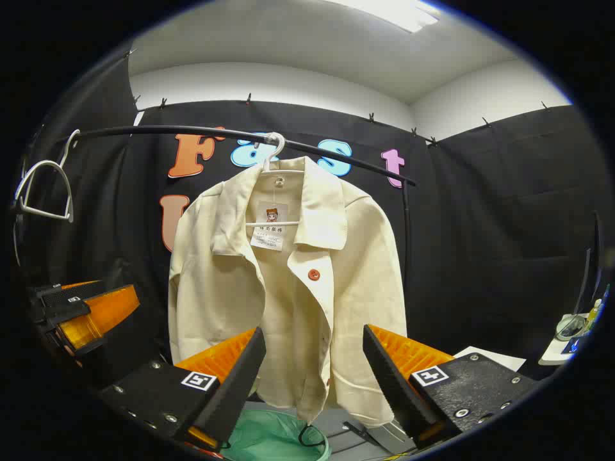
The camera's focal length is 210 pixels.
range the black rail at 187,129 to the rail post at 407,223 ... 23.2 inches
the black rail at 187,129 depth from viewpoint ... 11.0 inches
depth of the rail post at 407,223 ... 21.1 inches
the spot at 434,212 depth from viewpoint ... 47.0 inches
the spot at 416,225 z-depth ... 44.4 inches
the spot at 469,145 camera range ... 39.9 inches
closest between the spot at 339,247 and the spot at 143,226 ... The spot at 339,247
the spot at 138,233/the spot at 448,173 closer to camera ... The spot at 138,233
